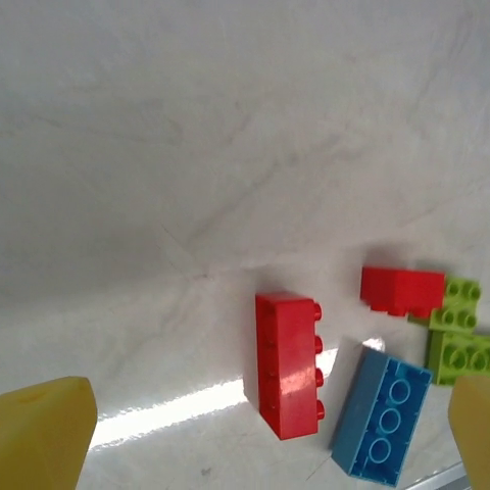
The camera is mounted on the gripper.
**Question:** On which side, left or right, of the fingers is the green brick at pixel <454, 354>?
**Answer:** Right.

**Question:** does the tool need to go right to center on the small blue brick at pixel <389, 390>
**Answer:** Yes.

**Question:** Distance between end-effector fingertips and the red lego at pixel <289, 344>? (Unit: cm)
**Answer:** 8.9cm.

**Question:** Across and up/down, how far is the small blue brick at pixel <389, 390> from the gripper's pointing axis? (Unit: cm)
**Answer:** Right by 6.3cm, then down by 8.7cm.

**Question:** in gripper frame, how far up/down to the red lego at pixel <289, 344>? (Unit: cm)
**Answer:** Down by 4.7cm.

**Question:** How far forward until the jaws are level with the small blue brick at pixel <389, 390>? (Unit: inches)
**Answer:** 3.4in.

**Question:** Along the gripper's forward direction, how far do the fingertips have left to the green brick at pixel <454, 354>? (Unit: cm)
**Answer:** 11.9cm.

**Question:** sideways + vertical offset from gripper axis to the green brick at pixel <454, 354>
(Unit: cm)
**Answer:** Right by 11.2cm, then down by 9.1cm.

